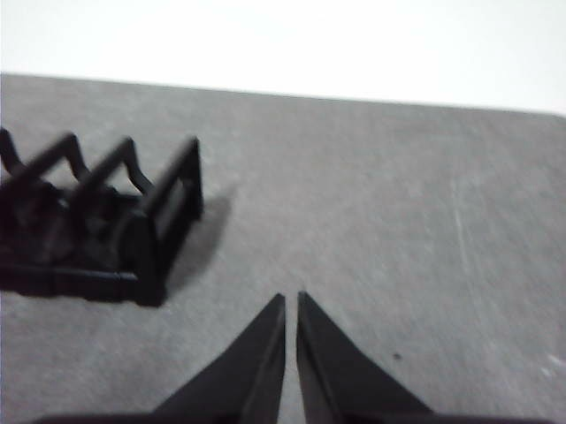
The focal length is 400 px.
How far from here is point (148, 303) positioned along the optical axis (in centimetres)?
27.4

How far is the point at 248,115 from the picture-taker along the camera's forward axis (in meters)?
0.598

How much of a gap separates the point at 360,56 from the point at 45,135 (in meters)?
0.475

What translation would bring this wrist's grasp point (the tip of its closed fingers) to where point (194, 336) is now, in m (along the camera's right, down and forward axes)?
(-0.063, 0.051, 0.134)

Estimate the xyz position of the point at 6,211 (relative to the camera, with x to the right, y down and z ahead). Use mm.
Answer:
(-181, 1, 255)

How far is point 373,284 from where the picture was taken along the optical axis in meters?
0.305

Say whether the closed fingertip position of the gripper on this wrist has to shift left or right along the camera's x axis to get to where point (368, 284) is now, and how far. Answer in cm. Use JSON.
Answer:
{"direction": "right", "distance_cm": 5.9}

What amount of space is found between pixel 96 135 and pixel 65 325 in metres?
0.314

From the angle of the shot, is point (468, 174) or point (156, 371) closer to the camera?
point (156, 371)

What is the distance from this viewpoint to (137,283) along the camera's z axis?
268 millimetres

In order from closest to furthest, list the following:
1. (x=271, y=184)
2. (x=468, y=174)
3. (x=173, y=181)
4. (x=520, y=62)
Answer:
(x=173, y=181) < (x=271, y=184) < (x=468, y=174) < (x=520, y=62)

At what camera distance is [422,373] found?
0.244 m

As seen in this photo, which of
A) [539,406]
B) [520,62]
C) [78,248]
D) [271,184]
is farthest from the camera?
[520,62]

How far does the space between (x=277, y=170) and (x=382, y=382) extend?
39.0 centimetres

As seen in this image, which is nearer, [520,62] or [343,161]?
[343,161]

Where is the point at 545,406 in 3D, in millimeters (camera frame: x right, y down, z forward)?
(147, 113, 229)

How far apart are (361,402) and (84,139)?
0.518 m

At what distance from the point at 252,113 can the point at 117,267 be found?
38.8cm

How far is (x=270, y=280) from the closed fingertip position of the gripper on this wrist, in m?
0.183

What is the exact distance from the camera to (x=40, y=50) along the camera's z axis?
693 mm

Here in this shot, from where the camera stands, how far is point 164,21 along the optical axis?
651mm

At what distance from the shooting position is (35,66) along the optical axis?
2.326 ft

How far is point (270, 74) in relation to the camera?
683mm

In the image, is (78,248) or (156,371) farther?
(78,248)

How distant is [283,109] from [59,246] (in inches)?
16.56

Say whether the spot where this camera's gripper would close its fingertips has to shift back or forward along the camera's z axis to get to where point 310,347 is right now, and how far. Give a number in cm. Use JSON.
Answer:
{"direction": "back", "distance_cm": 3.5}

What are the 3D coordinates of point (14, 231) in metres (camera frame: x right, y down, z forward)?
(-0.180, 0.014, 0.262)
